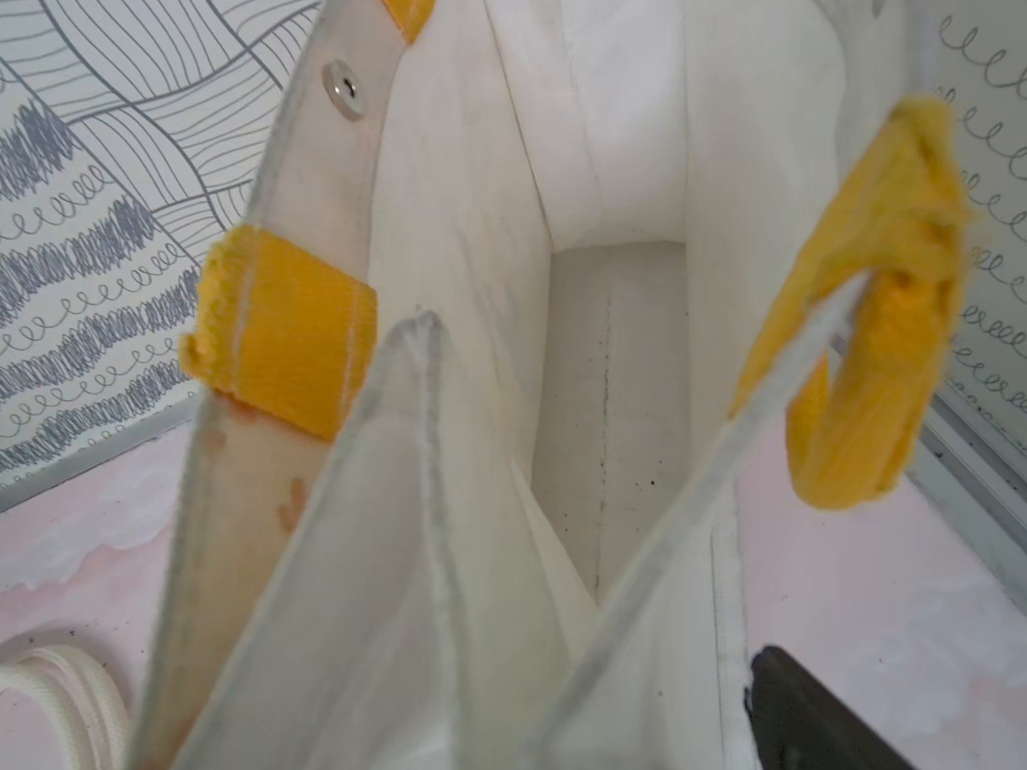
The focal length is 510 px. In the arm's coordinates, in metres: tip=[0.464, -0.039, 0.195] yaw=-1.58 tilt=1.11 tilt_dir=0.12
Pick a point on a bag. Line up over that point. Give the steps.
Bag: at (540, 107)
Going straight down, the gripper lands at: (600, 745)
Error right in the picture ≈ 0.005 m (as if seen from straight overhead; perspective puts the point's pixel left of the landing spot)
Error up in the picture ≈ 0.248 m
Picture right, in the arm's axes = (cos(yaw), sin(yaw)) = (cos(-1.58), sin(-1.58)) = (-0.009, -1.000)
Picture up, in the arm's axes = (-sin(yaw), cos(yaw)) = (1.000, -0.009)
Move = error right × picture right + error up × picture up = 0.005 × (-0.009, -1.000) + 0.248 × (1.000, -0.009) = (0.248, -0.007) m
Target = tip + move = (0.464, -0.039) + (0.248, -0.007) = (0.712, -0.046) m
Length of the move = √(0.248² + (-0.007)²) = 0.248 m
Already lined up (within 0.02 m)? 0.248 ≥ 0.02, so no
